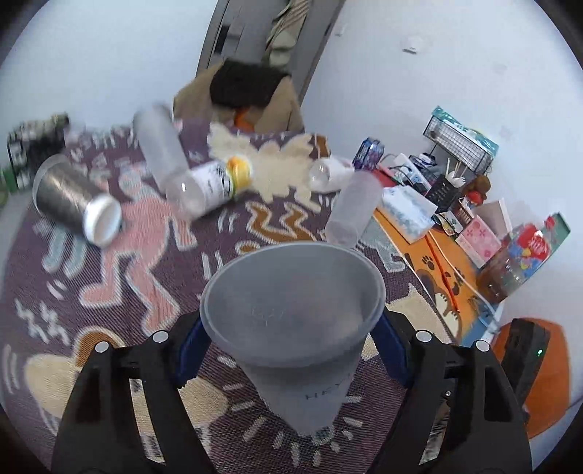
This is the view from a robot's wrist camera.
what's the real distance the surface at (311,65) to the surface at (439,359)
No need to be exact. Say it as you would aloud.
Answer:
seventy-seven inches
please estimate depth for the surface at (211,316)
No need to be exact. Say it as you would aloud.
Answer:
three inches
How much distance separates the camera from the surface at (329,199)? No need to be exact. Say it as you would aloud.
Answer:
eighteen inches
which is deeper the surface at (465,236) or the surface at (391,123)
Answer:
the surface at (391,123)
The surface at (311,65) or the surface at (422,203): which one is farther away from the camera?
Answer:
the surface at (311,65)
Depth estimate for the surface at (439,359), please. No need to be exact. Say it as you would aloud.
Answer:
two inches
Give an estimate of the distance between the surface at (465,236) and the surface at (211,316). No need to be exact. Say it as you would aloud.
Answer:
twenty-nine inches
